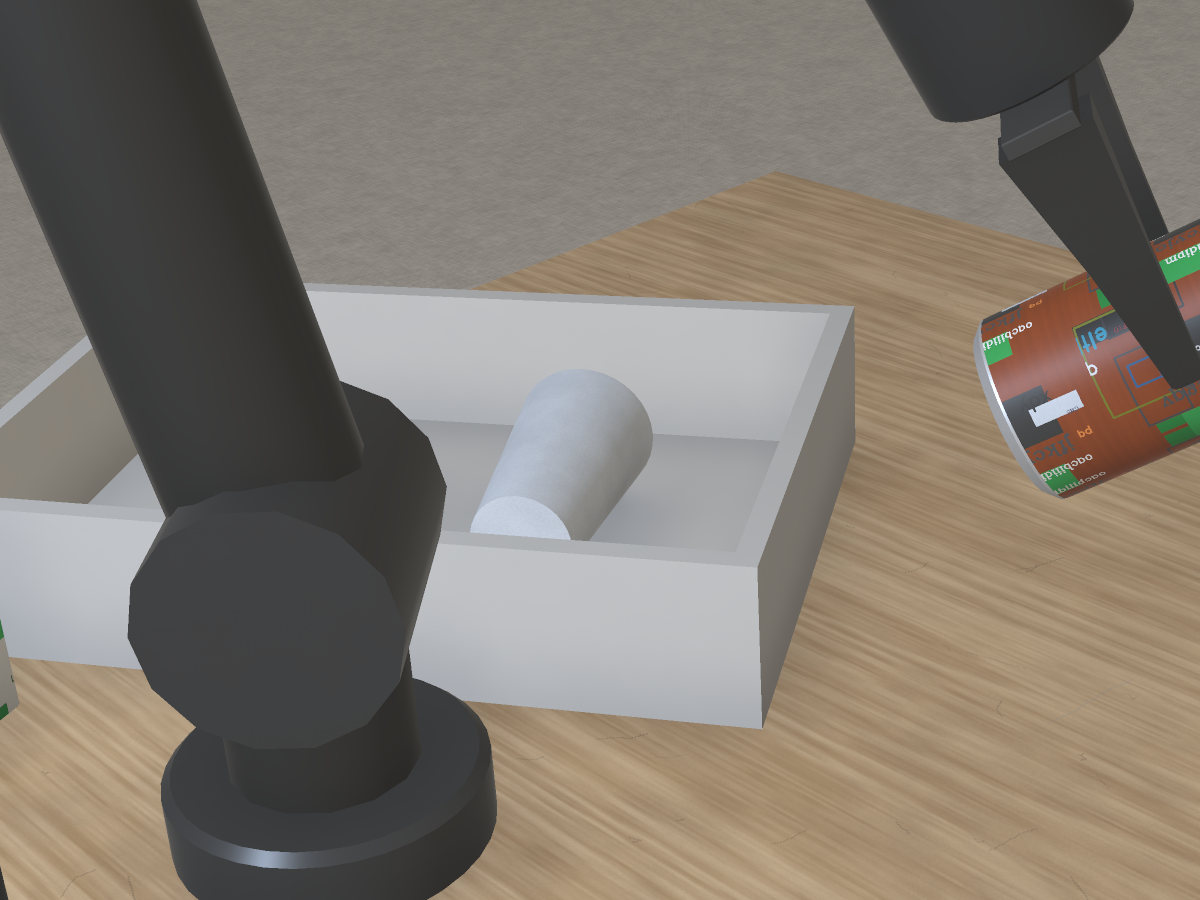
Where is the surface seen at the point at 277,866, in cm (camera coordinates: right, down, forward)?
(-11.2, 14.5, 70.3)

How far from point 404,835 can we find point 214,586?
0.384 ft

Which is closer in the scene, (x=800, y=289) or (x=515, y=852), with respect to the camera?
(x=515, y=852)

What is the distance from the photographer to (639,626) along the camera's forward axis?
31.74 inches

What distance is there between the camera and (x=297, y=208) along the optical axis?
4100mm

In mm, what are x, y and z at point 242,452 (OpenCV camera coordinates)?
(-117, 1, 661)

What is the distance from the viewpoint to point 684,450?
1033 mm

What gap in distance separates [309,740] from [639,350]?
39.2 cm

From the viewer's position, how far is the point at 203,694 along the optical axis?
685mm

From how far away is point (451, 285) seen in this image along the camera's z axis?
3.673 meters

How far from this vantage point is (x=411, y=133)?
177.15 inches

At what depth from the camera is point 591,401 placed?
3.104 ft

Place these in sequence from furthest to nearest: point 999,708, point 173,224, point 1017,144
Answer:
point 999,708 > point 173,224 > point 1017,144

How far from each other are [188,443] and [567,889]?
21.4 centimetres

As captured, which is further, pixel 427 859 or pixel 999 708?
pixel 999 708

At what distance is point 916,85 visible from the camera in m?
0.614

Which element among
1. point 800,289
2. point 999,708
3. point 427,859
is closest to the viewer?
point 427,859

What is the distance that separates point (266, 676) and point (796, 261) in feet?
2.158

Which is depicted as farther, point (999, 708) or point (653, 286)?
point (653, 286)

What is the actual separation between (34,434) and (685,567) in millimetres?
356

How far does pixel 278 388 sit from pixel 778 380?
41.0 cm

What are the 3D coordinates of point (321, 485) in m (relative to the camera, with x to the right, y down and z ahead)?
(-0.093, 0.012, 0.674)

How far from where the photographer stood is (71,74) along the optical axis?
1.984ft
